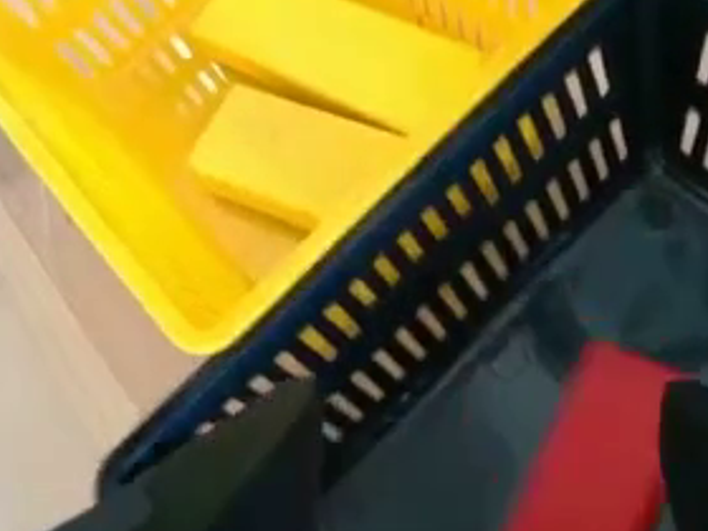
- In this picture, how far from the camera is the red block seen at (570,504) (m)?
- 0.160 m
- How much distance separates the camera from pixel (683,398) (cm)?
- 9.9 cm
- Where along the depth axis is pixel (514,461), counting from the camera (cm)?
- 18.3 cm
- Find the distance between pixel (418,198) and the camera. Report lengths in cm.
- 16.0 cm
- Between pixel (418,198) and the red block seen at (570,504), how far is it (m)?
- 0.069 m
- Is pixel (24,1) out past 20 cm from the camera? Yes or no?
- yes
